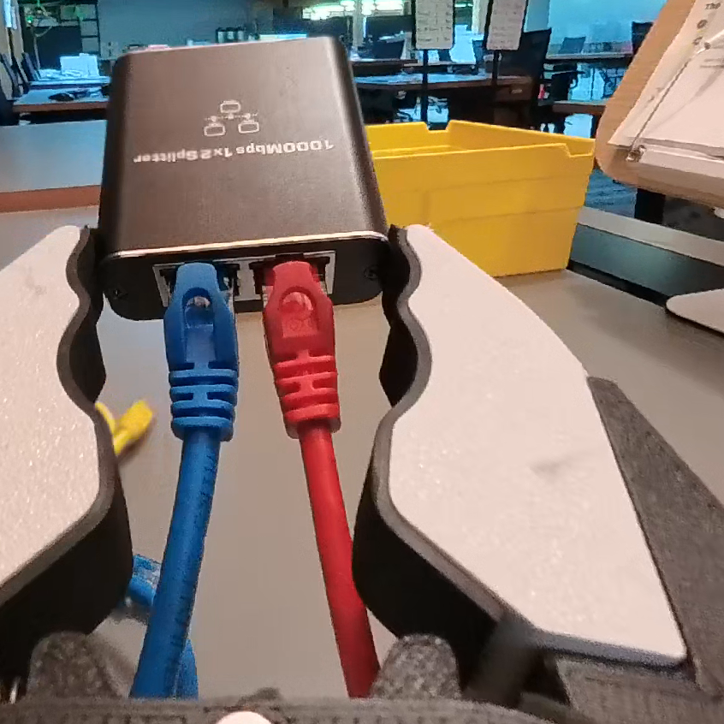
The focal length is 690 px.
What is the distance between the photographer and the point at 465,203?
0.510m

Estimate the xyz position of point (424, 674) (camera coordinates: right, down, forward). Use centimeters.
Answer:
(0.4, 2.5, 6.4)

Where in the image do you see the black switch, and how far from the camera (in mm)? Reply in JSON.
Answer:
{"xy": [235, 150], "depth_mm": 125}

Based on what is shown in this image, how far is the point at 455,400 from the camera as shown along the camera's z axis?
92 millimetres

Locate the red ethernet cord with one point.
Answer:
[319, 479]

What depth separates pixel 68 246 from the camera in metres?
0.108

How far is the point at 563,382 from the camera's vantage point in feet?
0.318

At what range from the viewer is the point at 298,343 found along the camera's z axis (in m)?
0.112

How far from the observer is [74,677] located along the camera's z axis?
0.191 ft

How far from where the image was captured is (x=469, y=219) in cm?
52.0

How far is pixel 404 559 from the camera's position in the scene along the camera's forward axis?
0.075 meters
